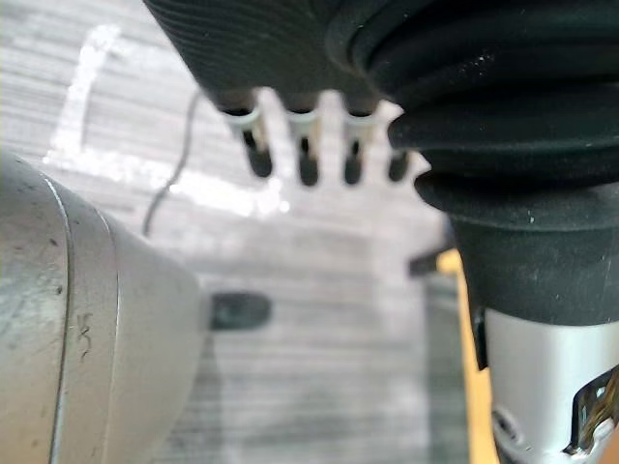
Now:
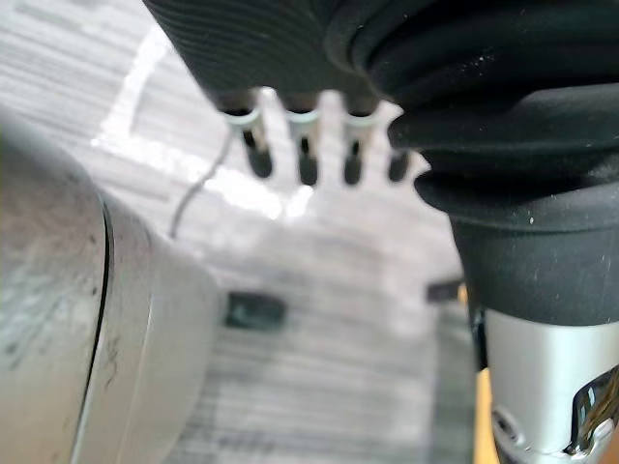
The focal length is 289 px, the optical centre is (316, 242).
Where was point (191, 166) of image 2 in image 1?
[153, 172]
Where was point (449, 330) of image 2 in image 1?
[434, 301]
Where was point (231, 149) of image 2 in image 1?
[193, 151]
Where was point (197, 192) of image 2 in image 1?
[164, 198]
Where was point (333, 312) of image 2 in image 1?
[318, 300]
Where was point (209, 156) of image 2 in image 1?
[170, 160]
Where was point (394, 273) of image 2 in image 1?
[374, 253]
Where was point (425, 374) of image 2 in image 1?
[414, 347]
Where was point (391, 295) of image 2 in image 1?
[373, 275]
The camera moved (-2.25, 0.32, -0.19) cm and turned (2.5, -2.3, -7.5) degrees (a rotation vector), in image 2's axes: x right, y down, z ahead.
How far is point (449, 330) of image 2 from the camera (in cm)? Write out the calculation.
In image 1: (434, 301)
Lens distortion: small
Without the rotation = (434, 301) rotated by (-2.5, 2.3, 7.5) degrees = (439, 332)
Shift in x = 439 - 449 = -10 px
Pixels from centre = 439 - 316 = 123 px
Depth = (focal length * move right - pixels from centre * move ahead) / shift = (289 * (-2.25) - 123 * (-0.19)) / (-10) = (-650.25 - (-23.37)) / (-10) = -626.88 / (-10) = 62.7 cm
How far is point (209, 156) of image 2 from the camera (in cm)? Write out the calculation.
In image 1: (170, 160)
Lens distortion: small
Without the rotation = (170, 160) rotated by (-2.5, 2.3, 7.5) degrees = (197, 158)
Shift in x = 197 - 209 = -12 px
Pixels from centre = 197 - 316 = -119 px
Depth = (focal length * move right - pixels from centre * move ahead) / shift = (289 * (-2.25) - (-119) * (-0.19)) / (-12) = (-650.25 - 22.61) / (-12) = -672.86 / (-12) = 56.1 cm
